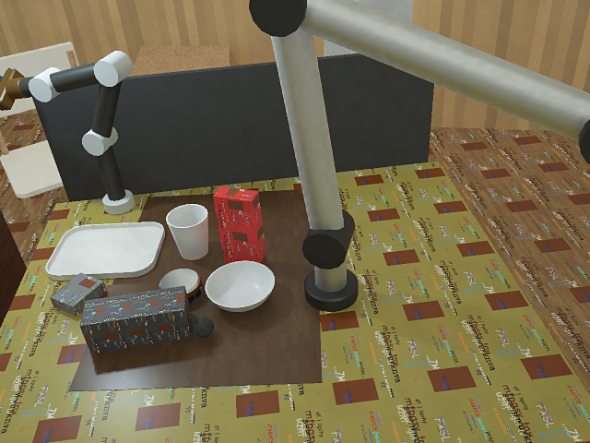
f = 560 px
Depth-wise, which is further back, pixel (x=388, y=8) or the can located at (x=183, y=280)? pixel (x=388, y=8)
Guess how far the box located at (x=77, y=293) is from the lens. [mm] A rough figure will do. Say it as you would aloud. one thousand one hundred fifty-six millimetres
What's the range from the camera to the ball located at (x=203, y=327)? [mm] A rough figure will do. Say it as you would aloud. one thousand forty-five millimetres
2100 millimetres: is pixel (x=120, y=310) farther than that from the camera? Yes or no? no
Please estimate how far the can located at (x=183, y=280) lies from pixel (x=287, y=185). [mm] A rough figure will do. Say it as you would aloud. four hundred fifty-six millimetres
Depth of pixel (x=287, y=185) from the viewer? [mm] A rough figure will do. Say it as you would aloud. one thousand five hundred one millimetres
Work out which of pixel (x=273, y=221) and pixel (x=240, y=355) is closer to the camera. pixel (x=240, y=355)
